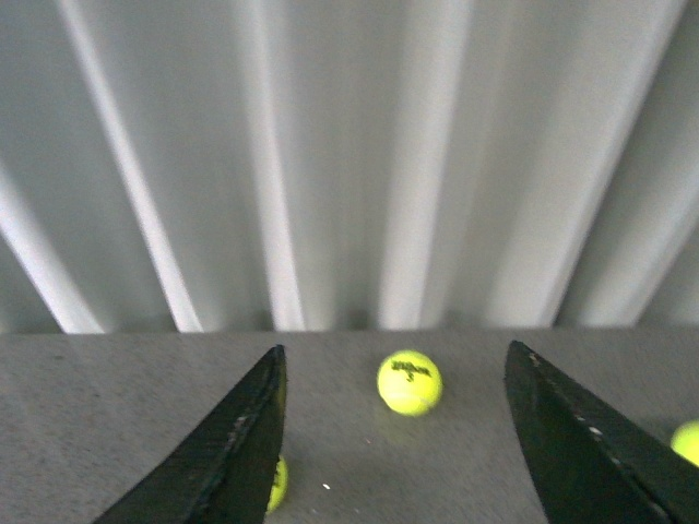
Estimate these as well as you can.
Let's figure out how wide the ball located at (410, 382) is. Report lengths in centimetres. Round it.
7 centimeters

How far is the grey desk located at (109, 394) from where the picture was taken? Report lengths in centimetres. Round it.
50 centimeters

